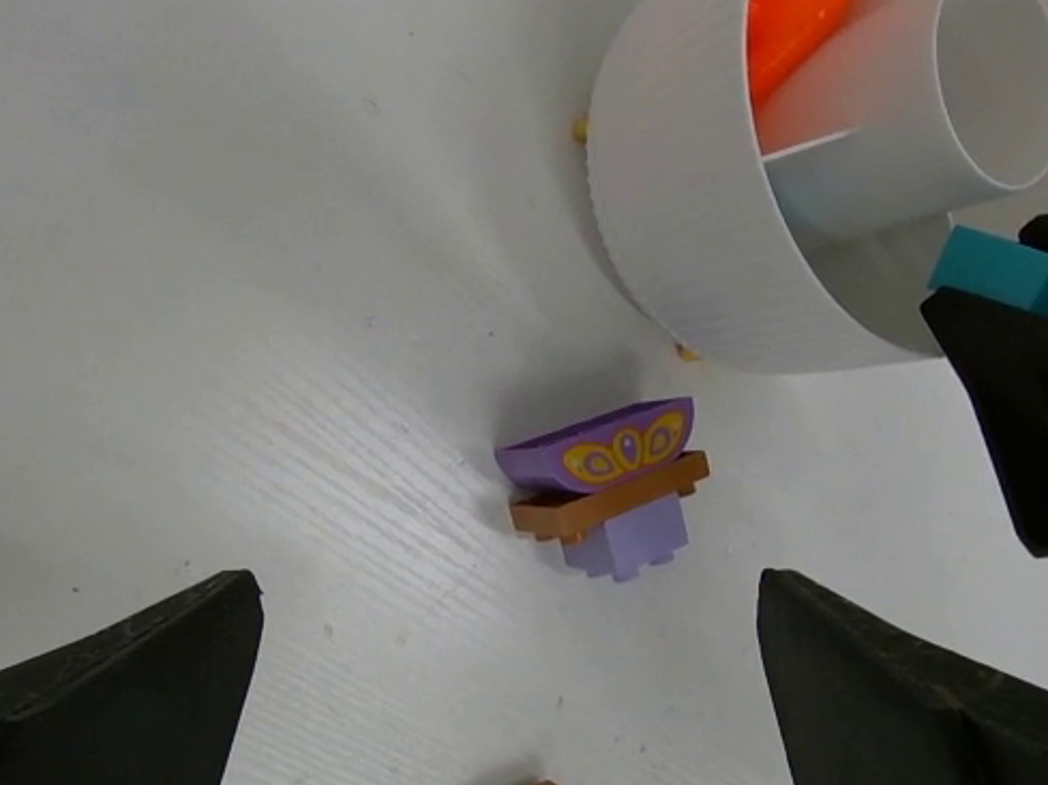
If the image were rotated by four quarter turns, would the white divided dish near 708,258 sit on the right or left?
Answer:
right
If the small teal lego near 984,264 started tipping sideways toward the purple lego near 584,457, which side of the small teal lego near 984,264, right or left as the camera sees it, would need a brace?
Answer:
left
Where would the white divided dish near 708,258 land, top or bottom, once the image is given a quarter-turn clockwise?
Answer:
bottom
